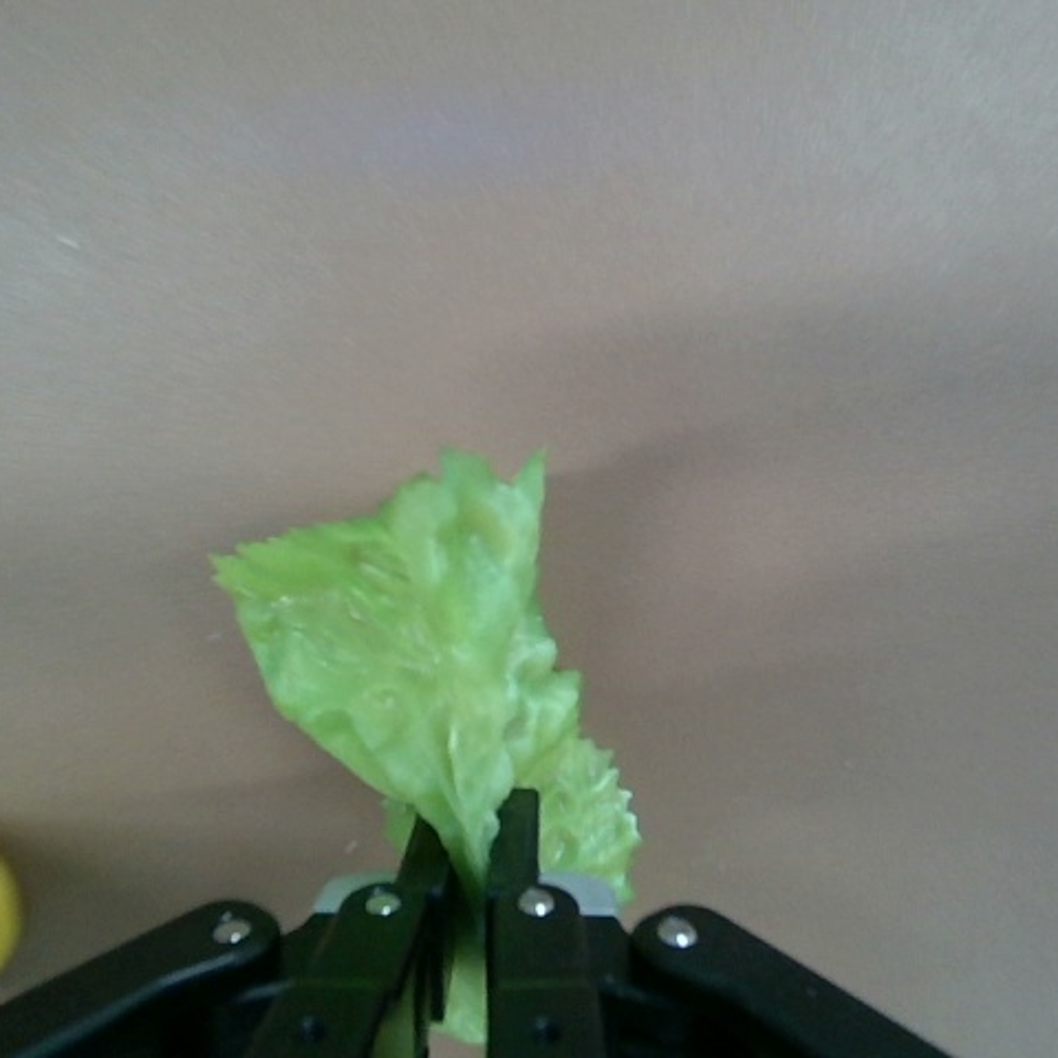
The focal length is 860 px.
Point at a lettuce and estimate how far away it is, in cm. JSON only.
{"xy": [395, 633], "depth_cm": 14.4}
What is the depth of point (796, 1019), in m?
0.094
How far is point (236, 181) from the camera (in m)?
0.159
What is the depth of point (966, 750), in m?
0.197
